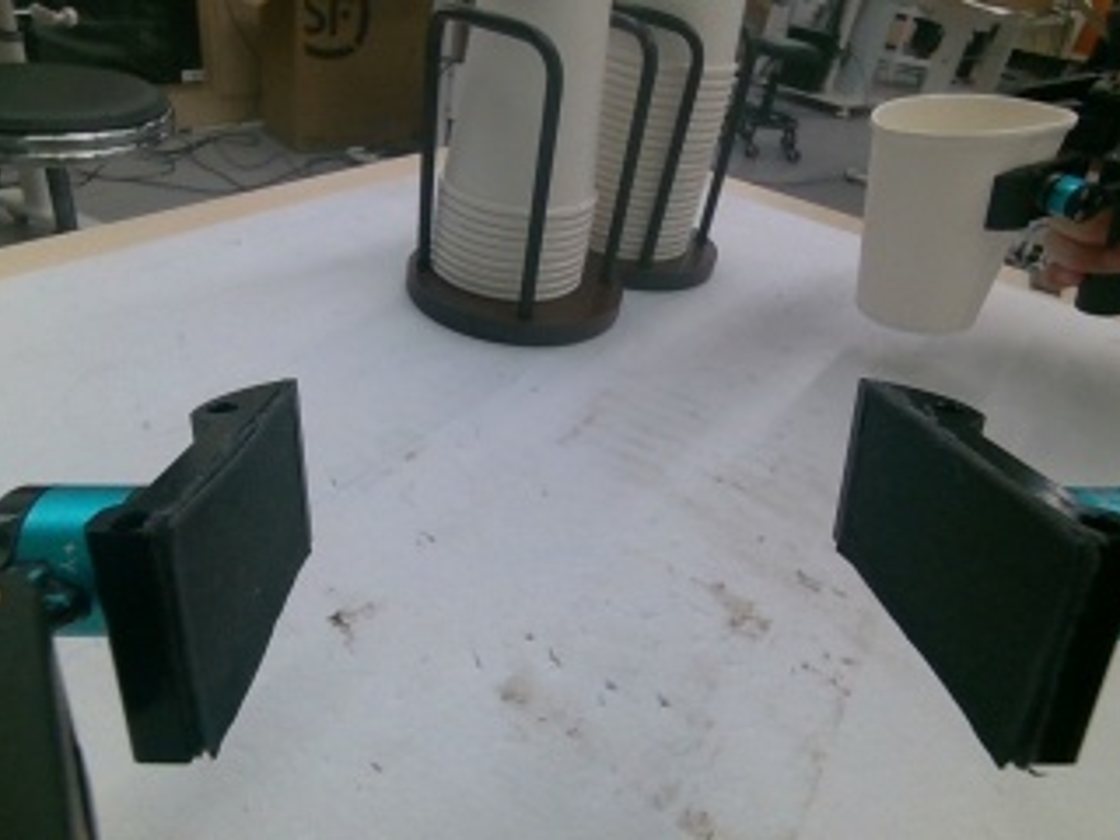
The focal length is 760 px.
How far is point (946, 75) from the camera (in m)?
2.312
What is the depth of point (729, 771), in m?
0.184
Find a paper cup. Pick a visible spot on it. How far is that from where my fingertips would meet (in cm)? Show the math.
Where the fingertips would meet: pixel (572, 469), depth ≈ 11.4 cm
Paper cup: pixel (953, 141), depth ≈ 31.1 cm
Forward = object depth - fingertip depth = 31.1 - 11.4 = 19.7 cm
Right of the fingertips ≈ 17.4 cm
Down from the fingertips ≈ -12.2 cm
Distance = sqrt(forward^2 + right^2 + down^2) = sqrt(19.7^2 + 17.4^2 + (-12.2)^2) = 29.0 cm
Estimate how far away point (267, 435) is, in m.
0.090
